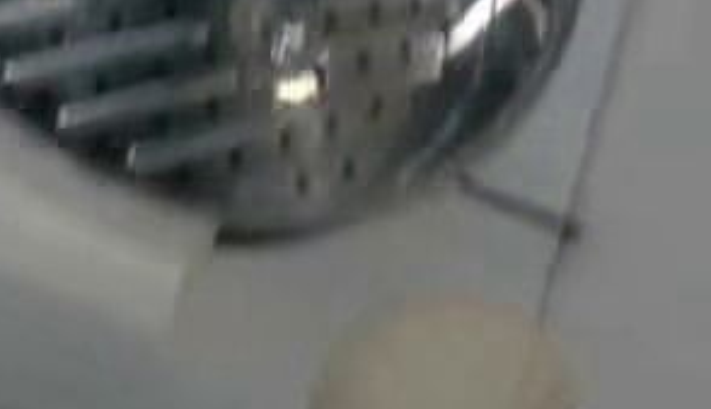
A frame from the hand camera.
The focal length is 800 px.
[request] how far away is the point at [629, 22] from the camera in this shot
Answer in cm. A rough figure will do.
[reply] 64 cm
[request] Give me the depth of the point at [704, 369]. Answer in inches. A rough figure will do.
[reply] 24 in
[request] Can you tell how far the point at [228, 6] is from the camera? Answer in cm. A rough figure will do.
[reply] 37 cm
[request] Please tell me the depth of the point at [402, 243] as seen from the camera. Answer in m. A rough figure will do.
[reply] 0.54 m
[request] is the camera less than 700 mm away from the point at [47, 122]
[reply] yep
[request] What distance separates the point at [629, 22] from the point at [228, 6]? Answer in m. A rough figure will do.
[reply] 0.39 m
